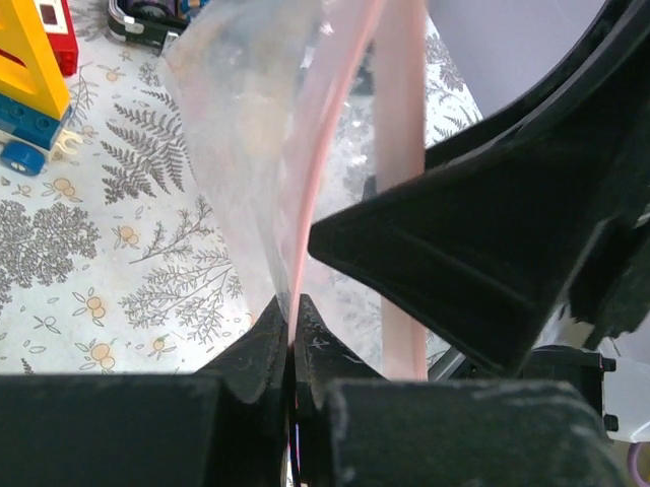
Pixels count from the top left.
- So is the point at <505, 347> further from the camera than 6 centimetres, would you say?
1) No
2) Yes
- 2)
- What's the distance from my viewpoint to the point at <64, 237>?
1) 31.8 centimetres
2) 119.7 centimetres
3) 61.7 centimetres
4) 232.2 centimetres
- 1)
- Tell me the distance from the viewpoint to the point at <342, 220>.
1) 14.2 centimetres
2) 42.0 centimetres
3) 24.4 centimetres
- 1)
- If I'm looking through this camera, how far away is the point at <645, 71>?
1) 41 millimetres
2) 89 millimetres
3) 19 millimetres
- 2)
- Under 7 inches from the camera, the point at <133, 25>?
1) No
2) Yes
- 1)
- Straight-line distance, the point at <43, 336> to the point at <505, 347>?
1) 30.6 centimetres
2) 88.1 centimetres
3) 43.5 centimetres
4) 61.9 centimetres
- 1)
